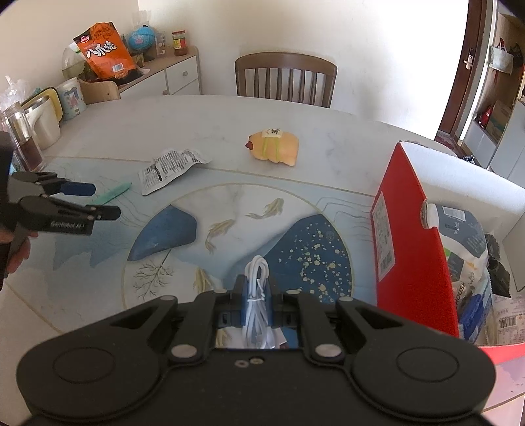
1. False or true: from the camera, it is false that the yellow pig toy is right of the white packet at <170, 169>?
Options: false | true
false
2. If the photo were rotated 180 degrees, which side of the white packet at <170, 169> would the yellow pig toy be on, right or left?
Options: right | left
left
3. Sharing only one half of the picture, right or left, which half would mostly show the tall red box at <404, 229>?
Options: right | left
right
